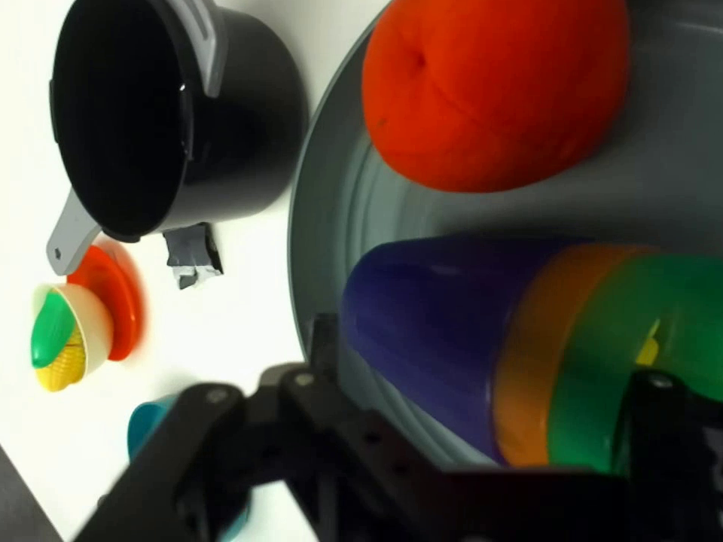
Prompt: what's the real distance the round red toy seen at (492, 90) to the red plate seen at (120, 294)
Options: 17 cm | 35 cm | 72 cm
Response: 35 cm

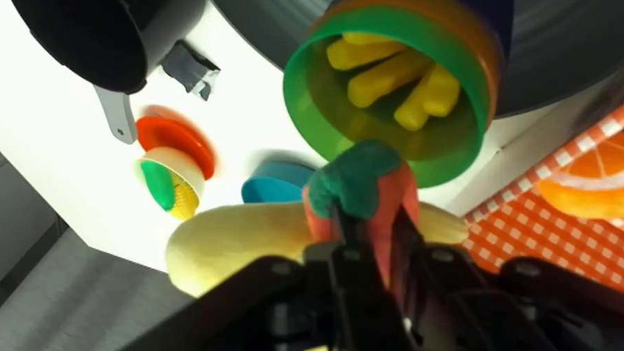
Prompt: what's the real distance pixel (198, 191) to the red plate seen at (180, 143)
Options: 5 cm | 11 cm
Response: 5 cm

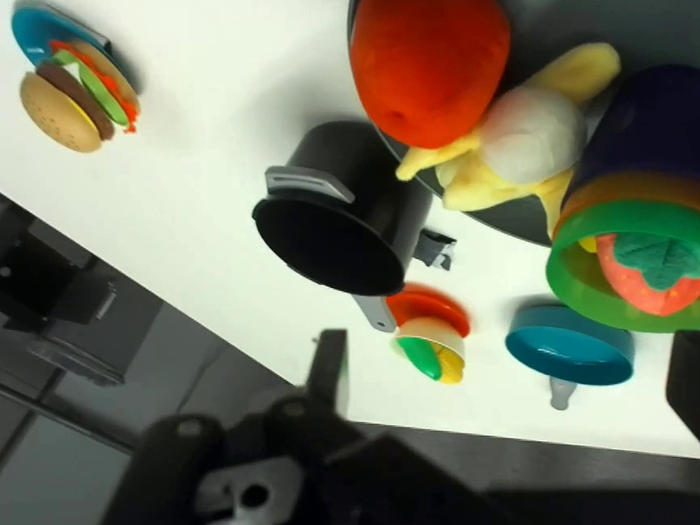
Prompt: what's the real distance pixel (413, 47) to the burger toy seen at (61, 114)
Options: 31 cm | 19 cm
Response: 31 cm

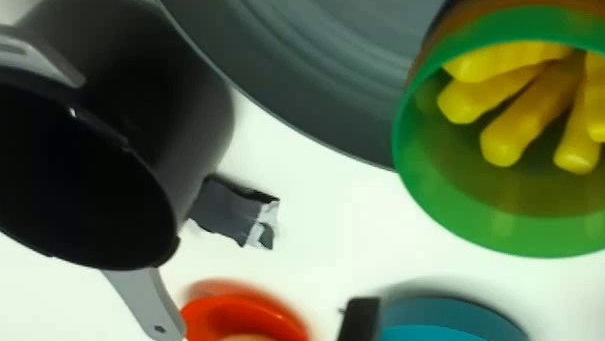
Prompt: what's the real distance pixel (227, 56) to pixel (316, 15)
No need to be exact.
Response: 4 cm.

